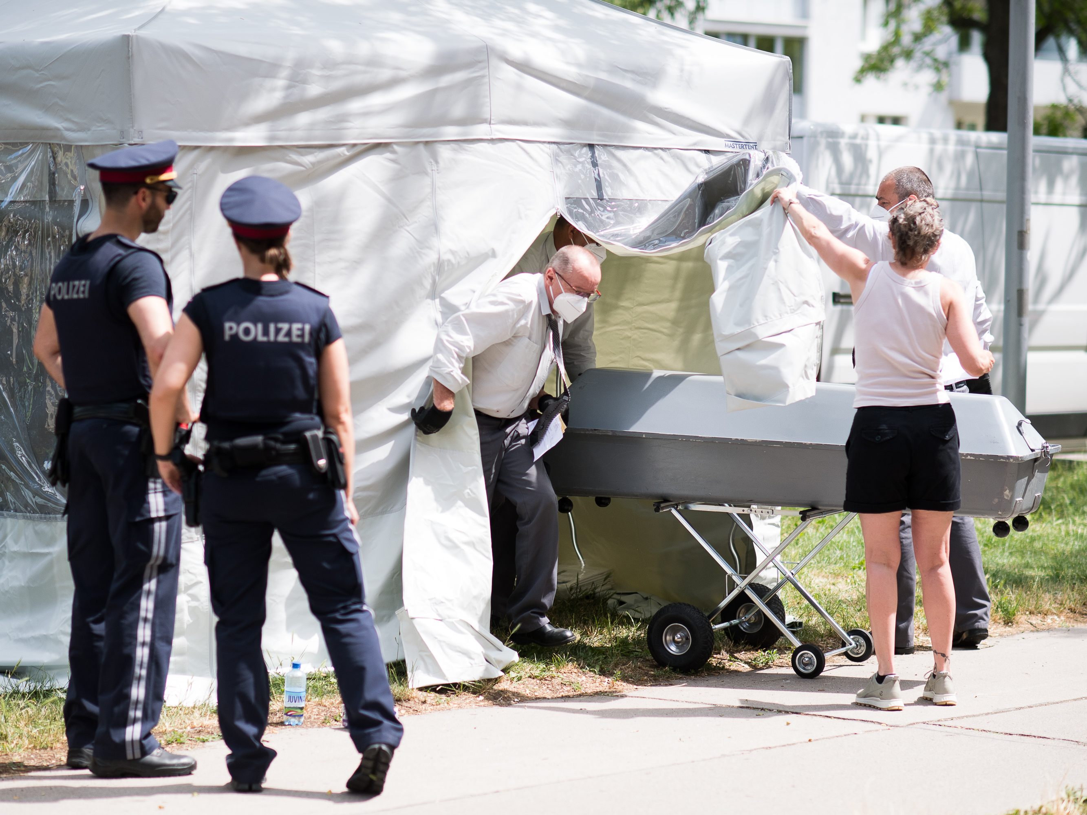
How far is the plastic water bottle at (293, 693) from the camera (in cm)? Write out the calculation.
Opposite edges: (296, 661), (294, 726)
Real size: about 23.3 cm
Size in the image = sqrt((296 - 294)^2 + (726 - 661)^2) = 65 px
Focal length: about 2680 px
Distance = focal length * real size / size in the image = 2680 * 23.3 / 65 = 960.7 cm
